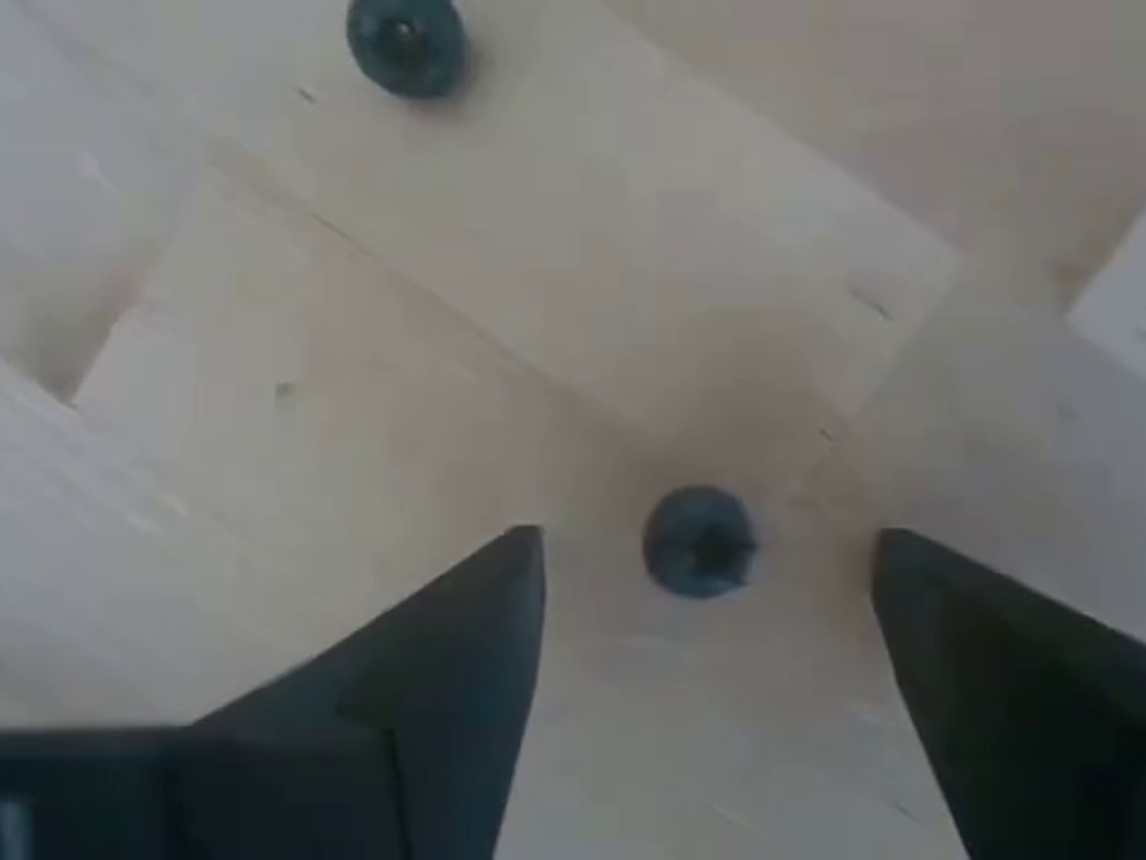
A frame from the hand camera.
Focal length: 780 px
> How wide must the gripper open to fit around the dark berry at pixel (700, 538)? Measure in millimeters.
Somewhere near 15 millimeters.
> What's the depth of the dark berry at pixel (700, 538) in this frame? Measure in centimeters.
Depth: 10.9 centimeters.
